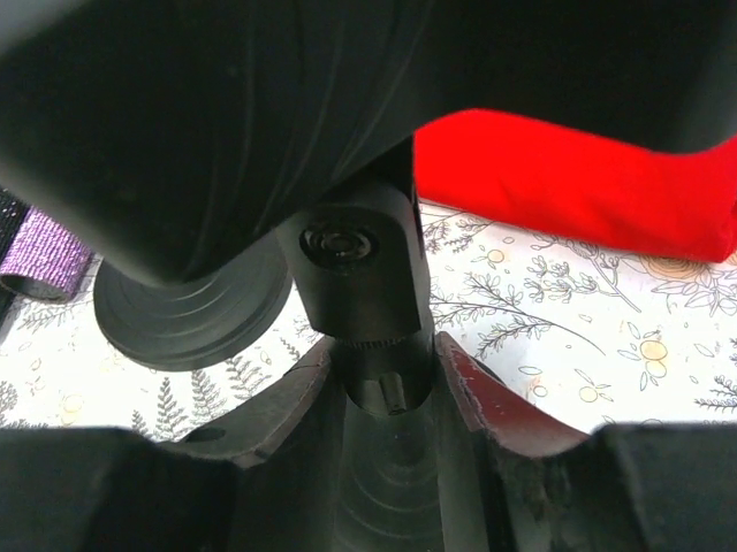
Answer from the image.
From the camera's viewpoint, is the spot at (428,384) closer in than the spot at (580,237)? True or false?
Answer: True
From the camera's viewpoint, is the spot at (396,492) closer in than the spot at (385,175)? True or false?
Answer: False
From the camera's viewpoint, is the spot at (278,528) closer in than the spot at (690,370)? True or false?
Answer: True
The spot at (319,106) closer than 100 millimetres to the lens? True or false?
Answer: True
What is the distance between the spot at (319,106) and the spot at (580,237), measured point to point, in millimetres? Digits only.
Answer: 243
